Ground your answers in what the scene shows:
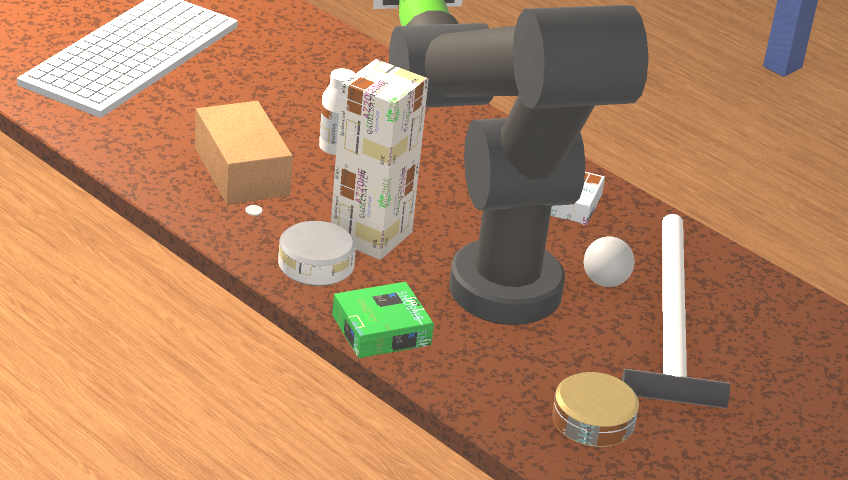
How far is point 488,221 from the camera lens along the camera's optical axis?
205.1 cm

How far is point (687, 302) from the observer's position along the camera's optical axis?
214.5 centimetres

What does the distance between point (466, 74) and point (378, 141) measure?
12.2cm

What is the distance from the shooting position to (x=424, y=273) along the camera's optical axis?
7.037 ft

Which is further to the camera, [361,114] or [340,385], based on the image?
[340,385]

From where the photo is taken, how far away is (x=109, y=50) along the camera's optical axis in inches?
97.04

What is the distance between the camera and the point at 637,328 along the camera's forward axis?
209.6 centimetres

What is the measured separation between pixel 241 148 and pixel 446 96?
0.247 metres

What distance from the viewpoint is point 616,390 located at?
1.945 meters

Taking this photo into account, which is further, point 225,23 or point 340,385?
point 340,385

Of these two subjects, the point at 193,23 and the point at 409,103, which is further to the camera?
the point at 193,23

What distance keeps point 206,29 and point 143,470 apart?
26.78 inches

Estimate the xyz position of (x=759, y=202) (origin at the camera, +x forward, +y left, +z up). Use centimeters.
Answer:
(356.0, -62.5, 7.0)

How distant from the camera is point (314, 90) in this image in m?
2.459

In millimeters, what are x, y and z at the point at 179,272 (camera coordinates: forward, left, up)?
(3208, 410, -55)

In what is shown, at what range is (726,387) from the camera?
198.0 cm

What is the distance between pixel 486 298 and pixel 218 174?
380 millimetres
